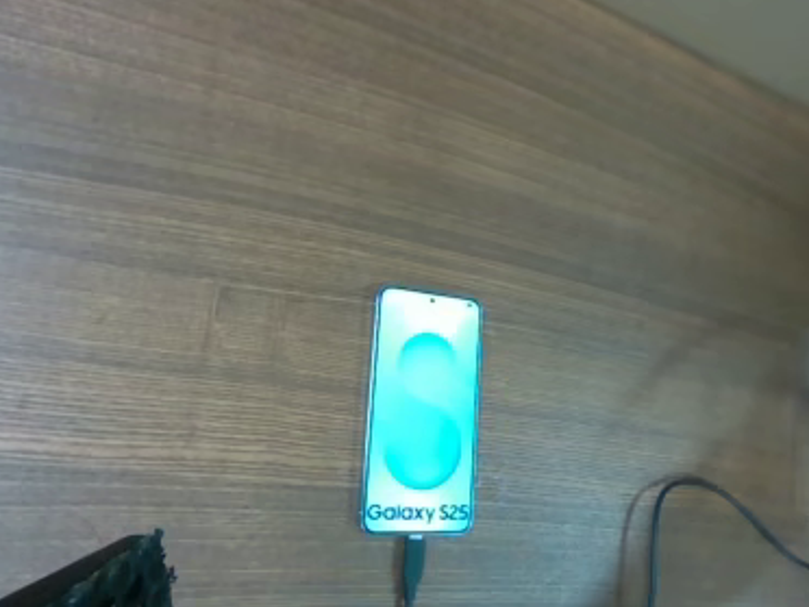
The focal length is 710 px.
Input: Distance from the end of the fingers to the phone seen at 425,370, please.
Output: 34.2 cm
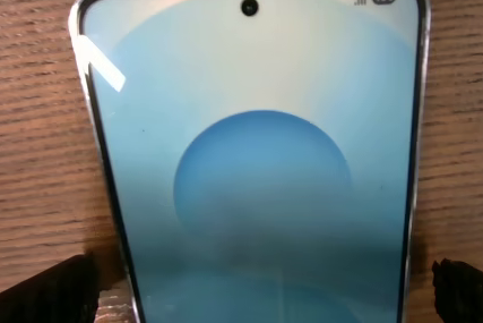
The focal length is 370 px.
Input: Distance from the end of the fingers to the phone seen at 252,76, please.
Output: 5.2 cm
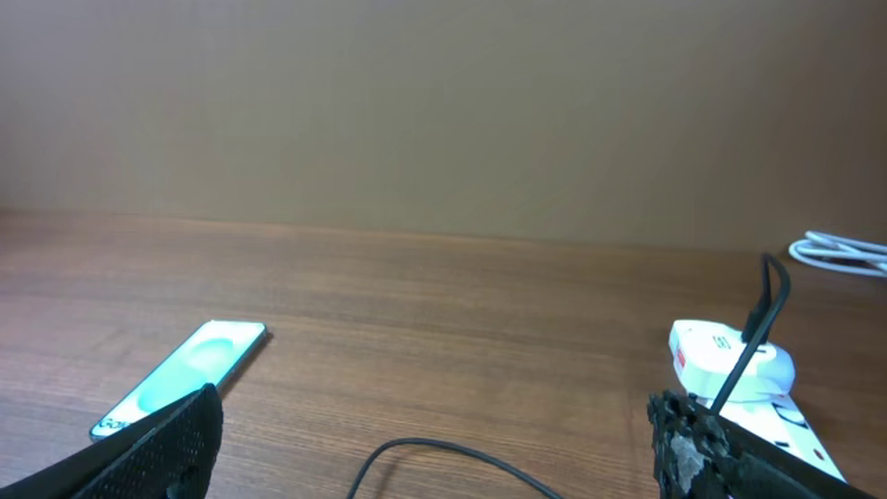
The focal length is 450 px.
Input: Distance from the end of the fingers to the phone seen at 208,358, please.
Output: 36.8 cm
